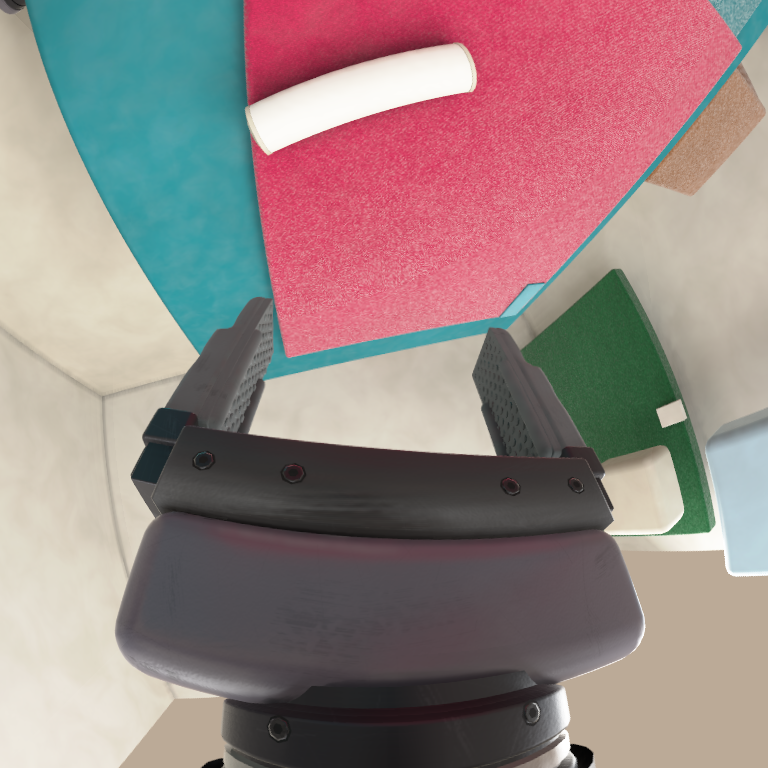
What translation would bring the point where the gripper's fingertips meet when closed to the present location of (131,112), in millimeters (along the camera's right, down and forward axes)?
(-310, -315, 97)

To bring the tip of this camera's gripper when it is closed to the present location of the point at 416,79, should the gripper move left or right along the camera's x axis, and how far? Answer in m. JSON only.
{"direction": "right", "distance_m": 0.038}

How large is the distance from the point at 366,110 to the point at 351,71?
0.05 meters

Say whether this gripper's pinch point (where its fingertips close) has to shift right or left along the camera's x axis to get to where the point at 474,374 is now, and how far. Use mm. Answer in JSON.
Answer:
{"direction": "right", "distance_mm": 45}

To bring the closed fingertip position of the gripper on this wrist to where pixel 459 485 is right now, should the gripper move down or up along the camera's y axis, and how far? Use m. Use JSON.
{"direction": "down", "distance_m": 0.040}

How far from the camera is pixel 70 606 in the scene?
3.471 ft

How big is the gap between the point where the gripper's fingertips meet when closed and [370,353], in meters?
1.11

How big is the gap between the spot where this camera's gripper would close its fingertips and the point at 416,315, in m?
0.90

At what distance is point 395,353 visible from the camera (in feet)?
9.00

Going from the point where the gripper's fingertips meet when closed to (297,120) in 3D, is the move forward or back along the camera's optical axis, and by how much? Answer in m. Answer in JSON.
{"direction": "forward", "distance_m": 0.143}

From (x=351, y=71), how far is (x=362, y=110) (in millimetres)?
51

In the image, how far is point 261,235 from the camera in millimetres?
561

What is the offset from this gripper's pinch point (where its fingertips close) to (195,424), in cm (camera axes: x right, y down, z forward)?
(-4.5, 3.1, -7.5)

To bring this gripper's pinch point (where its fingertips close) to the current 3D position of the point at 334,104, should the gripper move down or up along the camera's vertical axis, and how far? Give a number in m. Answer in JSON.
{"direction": "up", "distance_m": 0.286}

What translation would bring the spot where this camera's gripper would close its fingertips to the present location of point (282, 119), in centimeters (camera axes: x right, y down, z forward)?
(-10.9, -27.0, 13.8)

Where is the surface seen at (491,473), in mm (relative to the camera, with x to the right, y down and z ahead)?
(22, 19, 68)

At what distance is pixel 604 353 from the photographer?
1.99 metres

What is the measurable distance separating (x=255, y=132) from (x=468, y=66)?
254 millimetres

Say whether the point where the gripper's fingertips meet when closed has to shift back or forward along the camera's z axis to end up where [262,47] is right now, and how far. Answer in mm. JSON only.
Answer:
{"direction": "forward", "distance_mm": 83}

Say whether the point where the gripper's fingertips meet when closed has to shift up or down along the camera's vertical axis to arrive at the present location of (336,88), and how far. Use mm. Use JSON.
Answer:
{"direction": "up", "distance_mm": 300}
